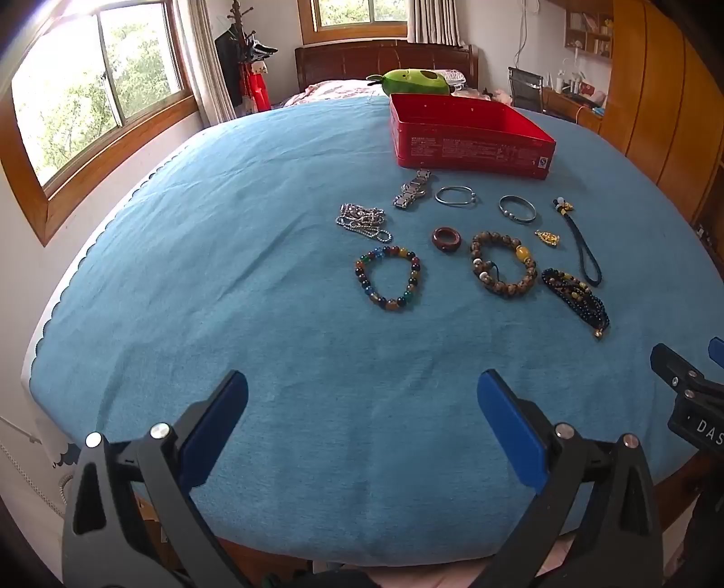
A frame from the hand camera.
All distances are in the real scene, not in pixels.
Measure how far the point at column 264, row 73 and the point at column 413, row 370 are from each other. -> 274.5 centimetres
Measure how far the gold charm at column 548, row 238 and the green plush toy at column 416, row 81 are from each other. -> 57.5 centimetres
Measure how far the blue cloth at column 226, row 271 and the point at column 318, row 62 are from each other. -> 291.5 centimetres
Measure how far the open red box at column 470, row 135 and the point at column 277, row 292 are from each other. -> 31.8 centimetres
